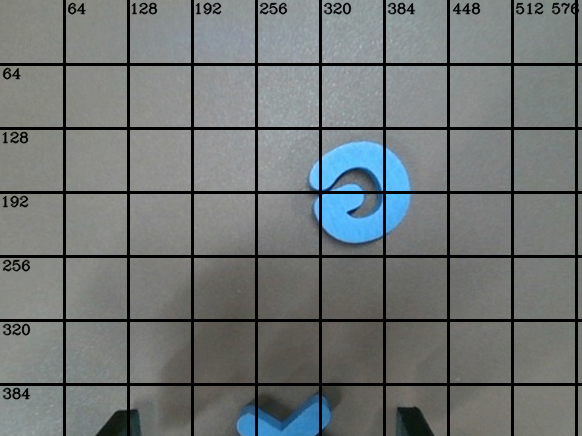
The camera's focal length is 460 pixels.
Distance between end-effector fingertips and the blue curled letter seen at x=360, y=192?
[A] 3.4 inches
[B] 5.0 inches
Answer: A
